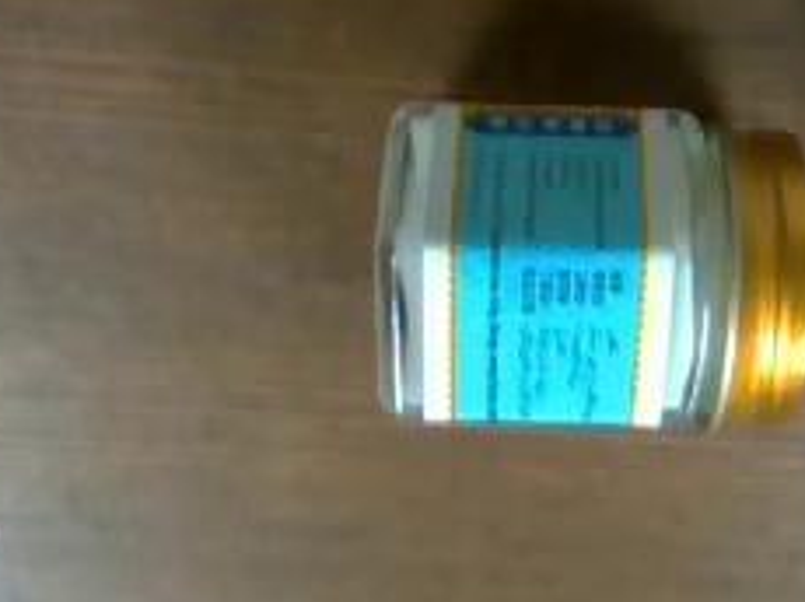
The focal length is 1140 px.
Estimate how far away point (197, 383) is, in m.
0.176
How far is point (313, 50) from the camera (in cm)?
15.6
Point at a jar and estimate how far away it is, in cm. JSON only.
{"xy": [600, 243], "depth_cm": 12.8}
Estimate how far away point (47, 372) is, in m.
0.174
